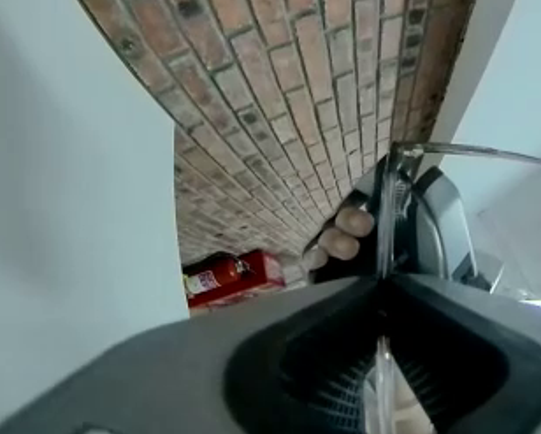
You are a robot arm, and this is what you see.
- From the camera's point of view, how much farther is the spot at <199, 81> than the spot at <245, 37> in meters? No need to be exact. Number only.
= 0.08
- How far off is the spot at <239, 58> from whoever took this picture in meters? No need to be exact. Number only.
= 0.47
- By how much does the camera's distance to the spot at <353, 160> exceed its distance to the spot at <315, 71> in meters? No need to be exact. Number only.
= 0.44
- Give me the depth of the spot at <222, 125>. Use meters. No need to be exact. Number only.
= 0.64
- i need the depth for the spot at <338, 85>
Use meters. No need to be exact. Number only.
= 0.58
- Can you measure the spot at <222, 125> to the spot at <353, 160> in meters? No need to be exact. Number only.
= 0.54
